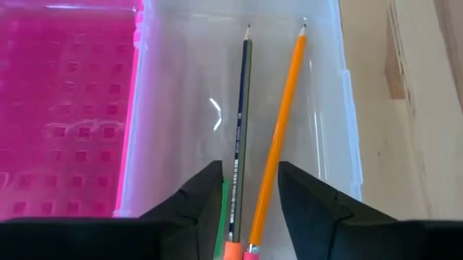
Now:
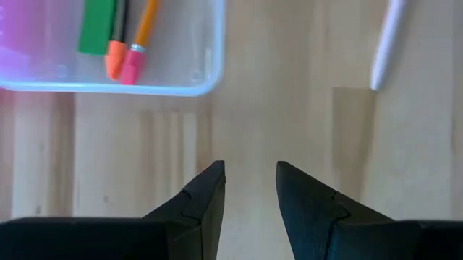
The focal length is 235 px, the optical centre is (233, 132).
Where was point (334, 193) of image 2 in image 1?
on the gripper
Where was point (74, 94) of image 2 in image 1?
out of view
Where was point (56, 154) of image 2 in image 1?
out of view
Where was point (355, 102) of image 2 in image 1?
out of view
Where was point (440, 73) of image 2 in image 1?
out of view
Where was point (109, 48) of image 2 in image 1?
[225, 250]
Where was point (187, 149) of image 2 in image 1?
out of view
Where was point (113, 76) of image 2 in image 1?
out of view
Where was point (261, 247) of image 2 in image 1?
out of view
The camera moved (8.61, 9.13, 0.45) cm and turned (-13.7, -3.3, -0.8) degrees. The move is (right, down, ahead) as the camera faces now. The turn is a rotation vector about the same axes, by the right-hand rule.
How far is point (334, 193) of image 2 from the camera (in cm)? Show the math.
In image 1: it moves with the camera, so can't triangulate
Estimated depth ≈ 7.3 cm
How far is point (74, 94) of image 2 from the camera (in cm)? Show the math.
In image 1: out of view, so can't triangulate
Estimated depth ≈ 16.6 cm
